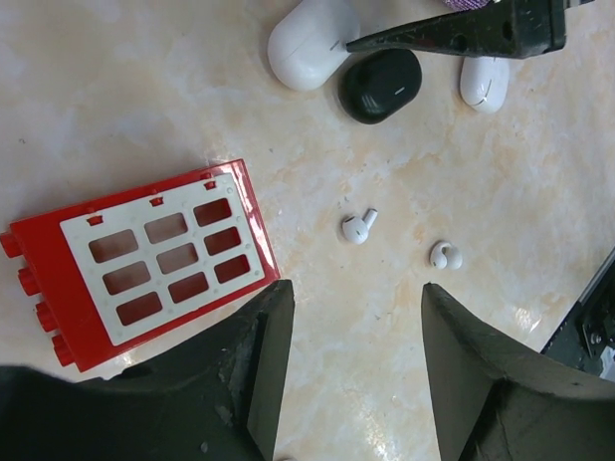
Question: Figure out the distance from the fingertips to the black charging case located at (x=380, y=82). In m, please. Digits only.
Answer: 0.171

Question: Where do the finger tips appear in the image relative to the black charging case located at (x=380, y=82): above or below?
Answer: below

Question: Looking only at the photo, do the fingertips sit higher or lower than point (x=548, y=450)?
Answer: higher

